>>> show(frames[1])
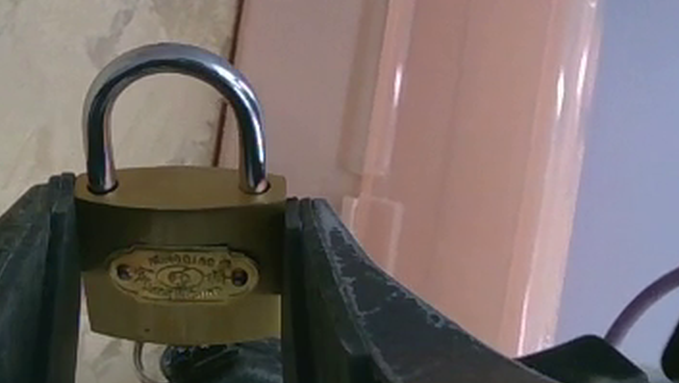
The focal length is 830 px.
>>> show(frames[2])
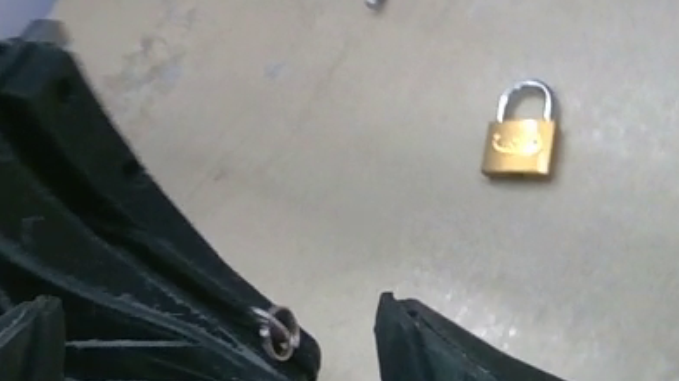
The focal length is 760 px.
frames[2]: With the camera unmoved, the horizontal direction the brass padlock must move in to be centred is left.
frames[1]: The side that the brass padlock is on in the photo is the left.
